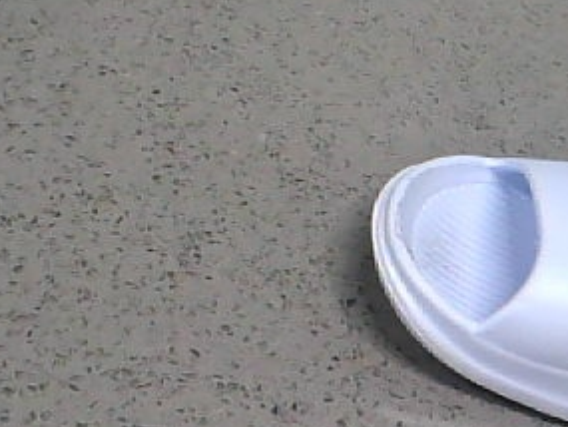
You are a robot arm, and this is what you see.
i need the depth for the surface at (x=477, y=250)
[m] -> 0.311 m.
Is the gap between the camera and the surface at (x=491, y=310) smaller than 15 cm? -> No.
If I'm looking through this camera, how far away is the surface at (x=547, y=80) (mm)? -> 437 mm.
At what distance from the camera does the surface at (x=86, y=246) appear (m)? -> 0.308 m.
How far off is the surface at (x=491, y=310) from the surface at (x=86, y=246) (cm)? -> 12.5 cm.
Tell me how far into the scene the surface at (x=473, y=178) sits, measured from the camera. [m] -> 0.335 m.
